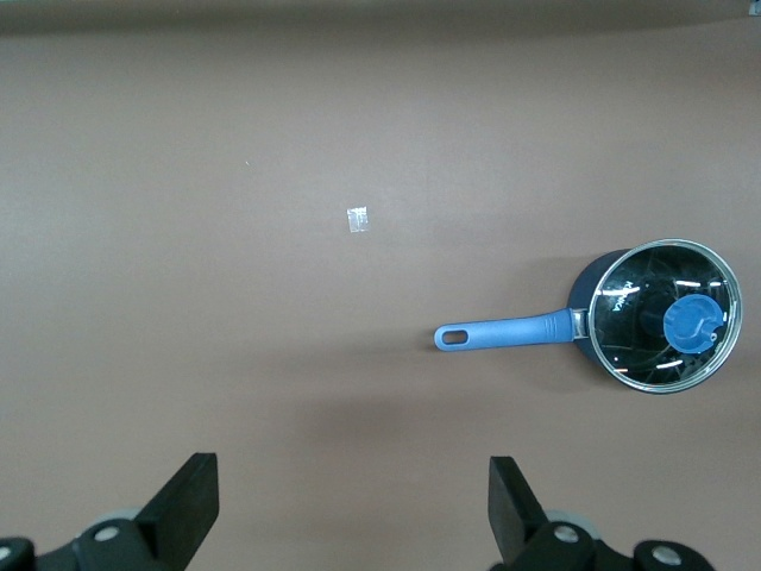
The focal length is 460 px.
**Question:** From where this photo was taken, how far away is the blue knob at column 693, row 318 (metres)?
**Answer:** 0.461 metres

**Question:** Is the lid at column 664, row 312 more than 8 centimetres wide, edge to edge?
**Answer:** yes

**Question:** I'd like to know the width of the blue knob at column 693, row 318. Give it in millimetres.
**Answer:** 58 millimetres

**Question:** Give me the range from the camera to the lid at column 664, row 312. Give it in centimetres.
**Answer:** 47.3 centimetres

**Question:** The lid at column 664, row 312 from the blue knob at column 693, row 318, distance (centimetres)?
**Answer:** 2.7 centimetres

